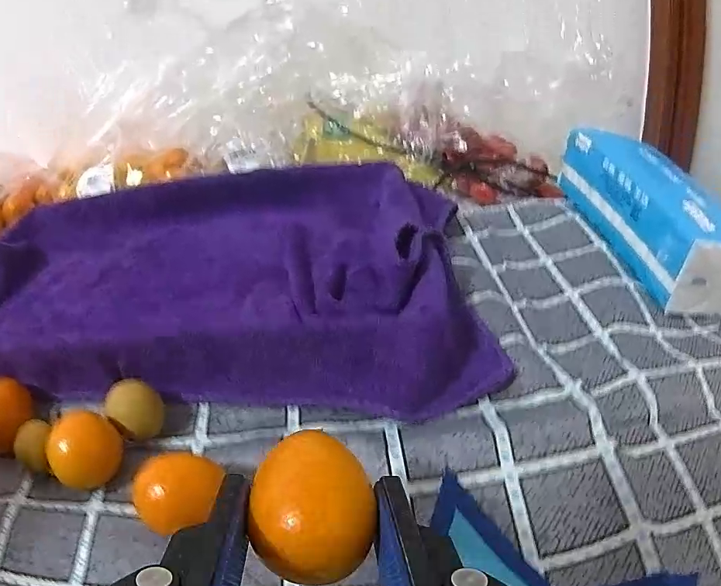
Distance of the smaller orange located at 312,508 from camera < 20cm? Yep
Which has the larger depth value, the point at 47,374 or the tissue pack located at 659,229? The tissue pack located at 659,229
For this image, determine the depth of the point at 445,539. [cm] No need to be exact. About 9cm
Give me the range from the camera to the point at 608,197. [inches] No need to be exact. About 12in
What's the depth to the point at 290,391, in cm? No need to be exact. About 20cm
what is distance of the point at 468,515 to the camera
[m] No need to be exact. About 0.16m
